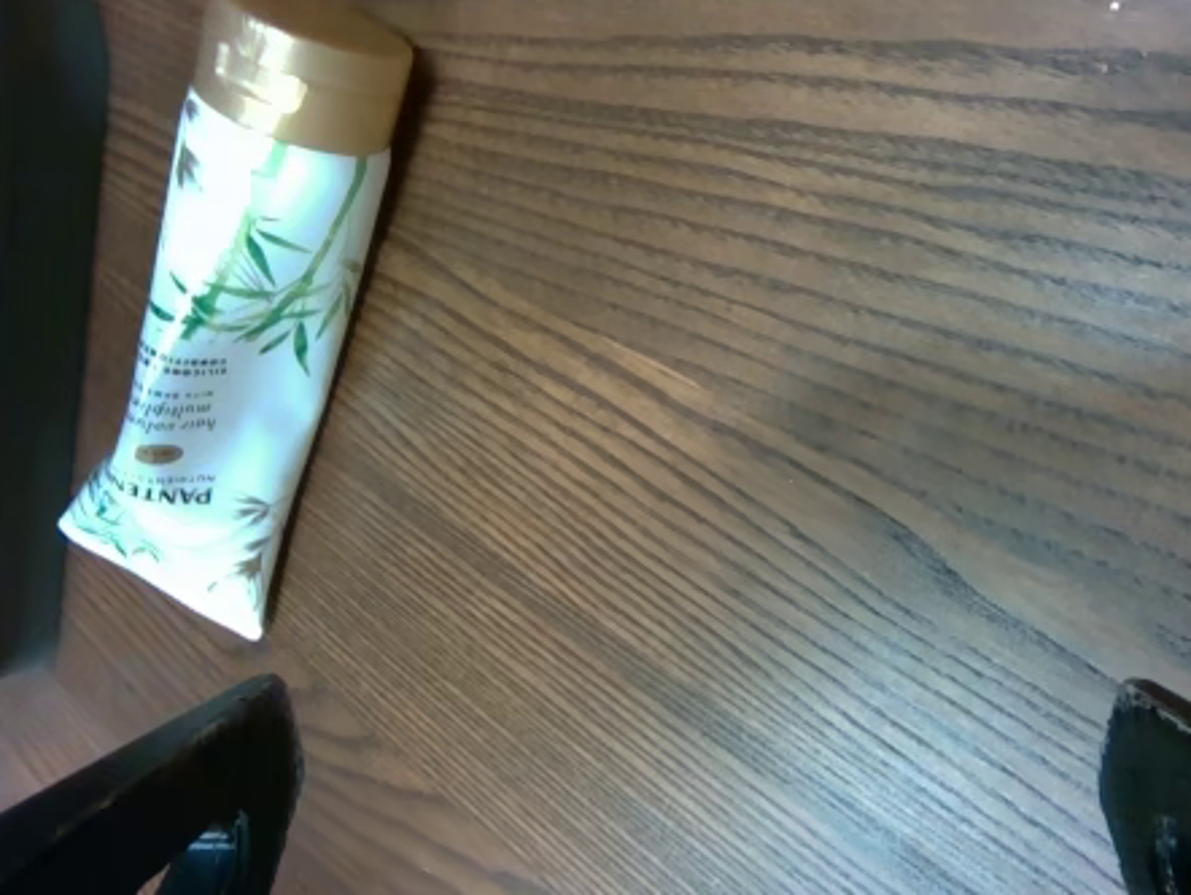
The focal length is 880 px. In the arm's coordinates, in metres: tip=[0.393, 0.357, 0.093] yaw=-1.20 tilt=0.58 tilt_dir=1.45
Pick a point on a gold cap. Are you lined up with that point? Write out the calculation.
Gold cap: pixel (305, 63)
Where the gripper would land: (935, 509)
Offset right in the image: about -0.141 m
Offset up in the image: about 0.095 m
Image right, in the arm's axes = (cos(yaw), sin(yaw)) = (cos(-1.20), sin(-1.20)) = (0.362, -0.932)
Image up, in the arm's axes = (-sin(yaw), cos(yaw)) = (0.932, 0.362)
Move = offset right * image right + offset up * image up = -0.141 * (0.362, -0.932) + 0.095 * (0.932, 0.362) = (0.037, 0.166) m
Goal = tip + move = (0.393, 0.357) + (0.037, 0.166) = (0.430, 0.523) m
Distance to move = sqrt(0.037^2 + 0.166^2) = 0.170 m
Lined up (within 0.02 m)? 0.170 >= 0.02, so no
